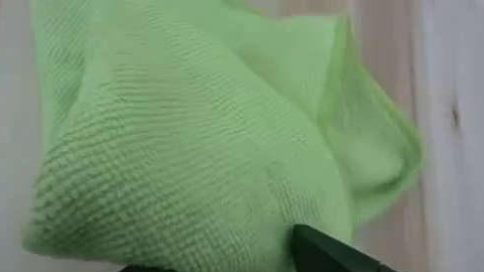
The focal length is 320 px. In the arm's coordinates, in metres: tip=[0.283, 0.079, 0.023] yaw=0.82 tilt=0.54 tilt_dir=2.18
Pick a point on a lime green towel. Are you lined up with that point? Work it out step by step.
Lime green towel: pixel (228, 134)
Going straight down, the gripper lands at: (245, 235)
Error right in the picture ≈ -0.008 m
Error up in the picture ≈ 0.031 m
Picture right, in the arm's axes = (cos(yaw), sin(yaw)) = (cos(0.82), sin(0.82)) = (0.682, 0.731)
Picture up, in the arm's axes = (-sin(yaw), cos(yaw)) = (-0.731, 0.682)
Move = error right × picture right + error up × picture up = -0.008 × (0.682, 0.731) + 0.031 × (-0.731, 0.682) = (-0.028, 0.015) m
New position = tip + move = (0.283, 0.079) + (-0.028, 0.015) = (0.255, 0.094) m
Distance to move = √((-0.028)² + 0.015²) = 0.032 m
Lined up (within 0.02 m)? 0.032 ≥ 0.02, so no
